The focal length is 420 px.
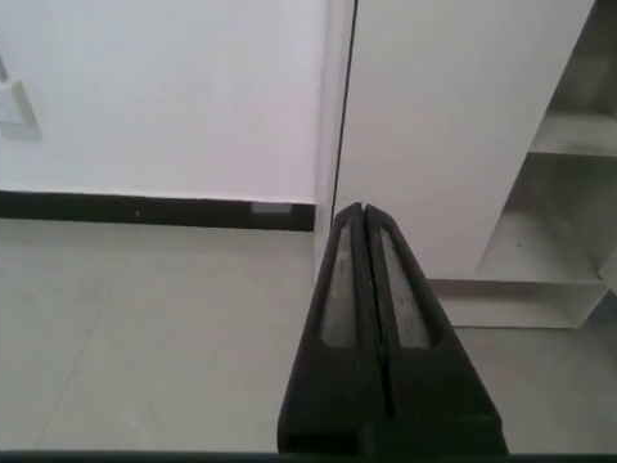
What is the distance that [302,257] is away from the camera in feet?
2.872

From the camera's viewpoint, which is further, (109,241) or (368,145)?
(109,241)

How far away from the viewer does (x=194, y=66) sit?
2.419ft

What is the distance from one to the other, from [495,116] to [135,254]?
2.312 feet

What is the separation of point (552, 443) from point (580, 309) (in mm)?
278

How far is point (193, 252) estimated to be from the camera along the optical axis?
87.0 cm

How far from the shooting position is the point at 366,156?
1.770 feet

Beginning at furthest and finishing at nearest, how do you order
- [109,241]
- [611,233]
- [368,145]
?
[109,241] → [611,233] → [368,145]

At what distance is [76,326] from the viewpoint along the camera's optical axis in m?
0.738

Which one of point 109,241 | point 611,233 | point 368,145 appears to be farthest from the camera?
point 109,241

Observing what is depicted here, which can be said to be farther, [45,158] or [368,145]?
[45,158]

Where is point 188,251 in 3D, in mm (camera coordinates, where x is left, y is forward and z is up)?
(247, 872, -41)

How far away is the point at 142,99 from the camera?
0.771m

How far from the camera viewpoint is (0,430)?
61.1 cm

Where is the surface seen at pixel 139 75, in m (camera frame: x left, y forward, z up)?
(0.295, 0.746, 0.273)

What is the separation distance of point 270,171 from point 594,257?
2.077 feet

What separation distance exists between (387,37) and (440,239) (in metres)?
0.311

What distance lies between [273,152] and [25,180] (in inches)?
19.82

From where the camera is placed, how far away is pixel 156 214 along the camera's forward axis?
0.904 metres

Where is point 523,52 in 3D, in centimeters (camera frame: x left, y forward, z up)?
(-24.2, 46.0, 20.2)

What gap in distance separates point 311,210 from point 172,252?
30.0 centimetres

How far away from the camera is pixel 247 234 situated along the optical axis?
0.909 meters
